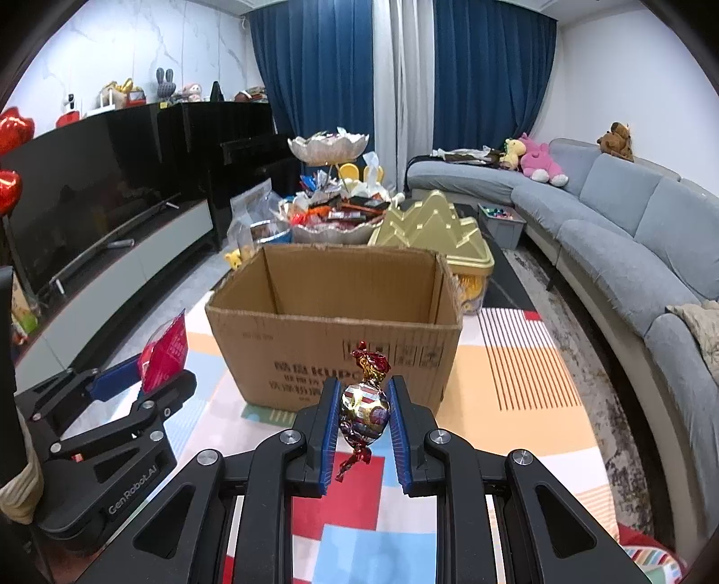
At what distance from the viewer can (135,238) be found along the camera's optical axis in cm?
104.4

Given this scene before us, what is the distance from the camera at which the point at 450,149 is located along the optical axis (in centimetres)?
221.7

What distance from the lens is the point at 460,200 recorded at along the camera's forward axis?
1.734 m

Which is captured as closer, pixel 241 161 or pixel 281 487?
pixel 281 487

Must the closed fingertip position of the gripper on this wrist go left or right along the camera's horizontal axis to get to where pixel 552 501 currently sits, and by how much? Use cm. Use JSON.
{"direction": "right", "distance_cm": 4.5}

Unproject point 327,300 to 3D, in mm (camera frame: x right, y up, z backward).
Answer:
(-49, 12, -377)

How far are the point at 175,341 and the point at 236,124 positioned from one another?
242.7 centimetres

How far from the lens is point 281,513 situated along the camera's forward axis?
0.150ft

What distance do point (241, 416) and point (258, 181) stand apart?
195.0 cm

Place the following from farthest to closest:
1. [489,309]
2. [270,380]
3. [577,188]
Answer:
1. [577,188]
2. [489,309]
3. [270,380]

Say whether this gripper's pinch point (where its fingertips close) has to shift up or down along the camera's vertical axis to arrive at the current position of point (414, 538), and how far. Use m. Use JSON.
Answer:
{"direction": "down", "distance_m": 0.178}

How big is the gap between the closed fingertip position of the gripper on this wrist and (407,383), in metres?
0.124

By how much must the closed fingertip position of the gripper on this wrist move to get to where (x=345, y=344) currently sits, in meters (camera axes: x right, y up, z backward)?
(-0.016, 0.008, -0.095)

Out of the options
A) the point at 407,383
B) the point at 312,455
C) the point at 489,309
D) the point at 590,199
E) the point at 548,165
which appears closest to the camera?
the point at 312,455

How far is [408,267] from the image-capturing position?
0.332 meters

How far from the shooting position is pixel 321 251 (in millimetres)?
337

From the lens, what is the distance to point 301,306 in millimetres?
389

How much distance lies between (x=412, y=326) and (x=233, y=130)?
2396 millimetres

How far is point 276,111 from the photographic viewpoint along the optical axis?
2154 mm

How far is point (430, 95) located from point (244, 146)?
171.1 centimetres

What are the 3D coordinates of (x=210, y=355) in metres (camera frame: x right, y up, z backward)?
(-0.243, -0.073, -0.389)

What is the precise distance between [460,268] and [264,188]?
521mm

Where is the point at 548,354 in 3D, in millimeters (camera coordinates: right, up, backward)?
(297, -72, -371)

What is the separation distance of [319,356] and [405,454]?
0.174 meters

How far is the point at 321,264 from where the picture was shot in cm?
34.7

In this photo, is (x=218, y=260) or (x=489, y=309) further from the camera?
(x=218, y=260)

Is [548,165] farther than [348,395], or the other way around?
[548,165]
